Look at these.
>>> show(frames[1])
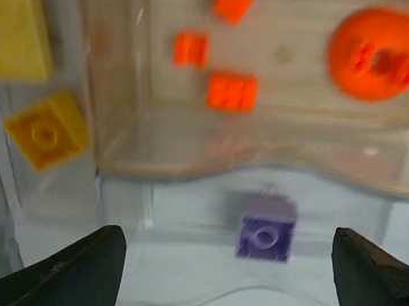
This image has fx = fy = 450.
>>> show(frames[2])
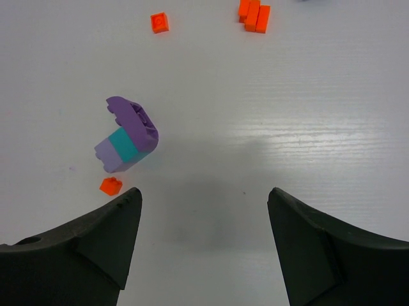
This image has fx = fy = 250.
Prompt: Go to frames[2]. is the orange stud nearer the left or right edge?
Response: Left

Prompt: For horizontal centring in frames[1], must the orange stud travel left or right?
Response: Left

